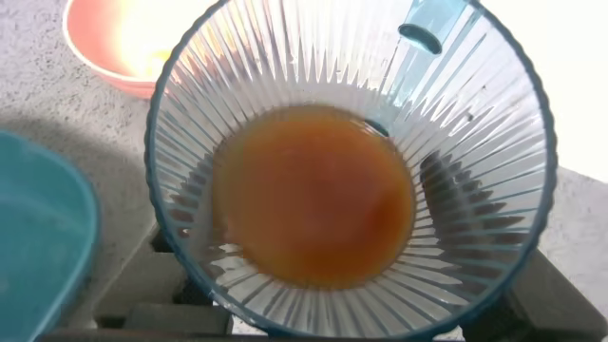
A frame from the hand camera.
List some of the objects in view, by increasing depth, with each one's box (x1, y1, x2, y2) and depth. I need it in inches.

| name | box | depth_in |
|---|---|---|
| teal bowl | [0, 131, 100, 341] | 10.3 |
| pink bowl | [63, 0, 213, 99] | 13.2 |

